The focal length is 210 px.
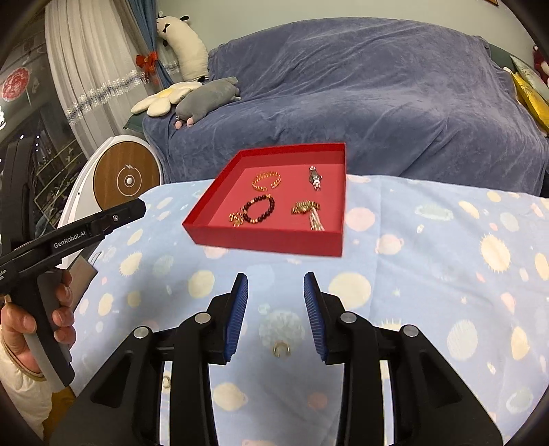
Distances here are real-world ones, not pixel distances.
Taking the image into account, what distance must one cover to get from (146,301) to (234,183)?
0.301 metres

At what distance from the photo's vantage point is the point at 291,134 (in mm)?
801

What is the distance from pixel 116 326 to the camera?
0.816ft

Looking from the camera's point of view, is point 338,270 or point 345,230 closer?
point 338,270

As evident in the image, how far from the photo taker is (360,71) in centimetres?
81.5

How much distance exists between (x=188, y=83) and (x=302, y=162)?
4.152 feet

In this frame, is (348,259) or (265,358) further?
(348,259)

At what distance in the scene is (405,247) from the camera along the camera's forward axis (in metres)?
0.240

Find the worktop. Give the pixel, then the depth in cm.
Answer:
(429, 274), 20.2 cm

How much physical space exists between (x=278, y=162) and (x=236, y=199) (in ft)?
0.430

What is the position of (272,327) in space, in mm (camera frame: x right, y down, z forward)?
(-2, 117, 218)

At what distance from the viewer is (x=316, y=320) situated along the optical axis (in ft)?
0.285

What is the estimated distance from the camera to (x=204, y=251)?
0.328m

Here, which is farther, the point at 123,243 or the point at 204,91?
the point at 204,91

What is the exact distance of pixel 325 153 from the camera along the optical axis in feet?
1.342

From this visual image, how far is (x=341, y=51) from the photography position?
816 millimetres

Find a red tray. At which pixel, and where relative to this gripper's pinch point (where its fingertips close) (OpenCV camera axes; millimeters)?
[275, 237], offset (-1, -19, 136)

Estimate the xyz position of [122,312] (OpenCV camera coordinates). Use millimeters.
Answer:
(-262, 153, 269)

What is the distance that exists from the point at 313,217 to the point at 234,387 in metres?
0.247

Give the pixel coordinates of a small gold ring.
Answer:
(281, 350)
